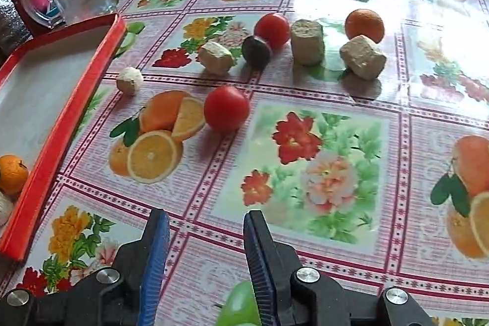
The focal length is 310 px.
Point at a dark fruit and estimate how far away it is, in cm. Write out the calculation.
Pixel: (256, 50)
Endpoints: (244, 39), (268, 63)
Size in the image = √((268 - 244)² + (63 - 39)²) = 34 px
Actual size ≈ 2.8 cm
Distance = focal length · actual size / size in the image = 310 · 2.8 / 34 = 25.5 cm
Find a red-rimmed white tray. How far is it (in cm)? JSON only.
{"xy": [27, 113], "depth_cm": 32.1}
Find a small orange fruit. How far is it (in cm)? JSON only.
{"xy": [363, 21], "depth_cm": 21.1}
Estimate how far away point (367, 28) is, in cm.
21.1
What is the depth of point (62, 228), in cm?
20.8
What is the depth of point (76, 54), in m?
0.367
